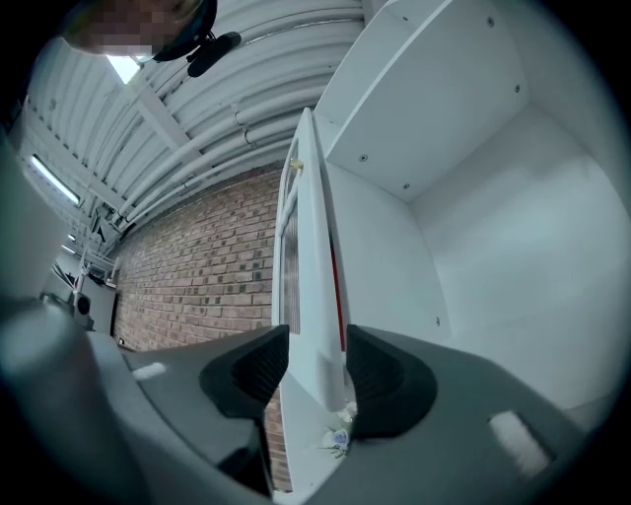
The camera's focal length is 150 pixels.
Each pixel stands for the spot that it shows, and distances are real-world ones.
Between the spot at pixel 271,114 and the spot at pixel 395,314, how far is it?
Roughly 126.7 centimeters.
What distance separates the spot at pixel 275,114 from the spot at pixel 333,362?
Roughly 129.5 centimeters.
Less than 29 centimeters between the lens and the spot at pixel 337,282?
Yes.
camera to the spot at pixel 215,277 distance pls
Roughly 75.4 centimeters.
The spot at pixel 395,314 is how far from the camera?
Roughly 15.4 centimeters.
